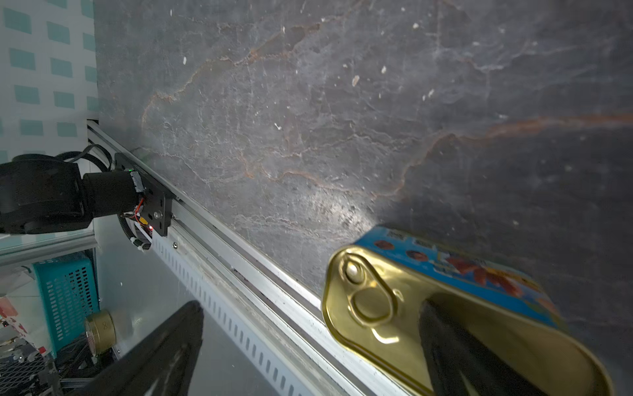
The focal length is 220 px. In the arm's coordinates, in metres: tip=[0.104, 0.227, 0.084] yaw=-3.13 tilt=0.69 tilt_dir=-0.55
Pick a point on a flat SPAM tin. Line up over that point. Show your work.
Flat SPAM tin: pixel (376, 309)
Going straight down, the gripper lands at: (339, 284)
Error right in the image ≈ 0.020 m
Error up in the image ≈ -0.005 m
Image right, in the arm's axes = (cos(yaw), sin(yaw)) = (cos(-3.13), sin(-3.13)) = (-1.000, -0.012)
Image up, in the arm's axes = (-sin(yaw), cos(yaw)) = (0.012, -1.000)
Move = error right * image right + error up * image up = 0.020 * (-1.000, -0.012) + (-0.005) * (0.012, -1.000) = (-0.020, 0.005) m
Goal = tip + move = (0.104, 0.227) + (-0.020, 0.005) = (0.084, 0.232) m
Distance to move = sqrt((-0.020)^2 + 0.005^2) = 0.021 m
Lined up before the move (within 0.02 m)? 0.021 >= 0.02, so no
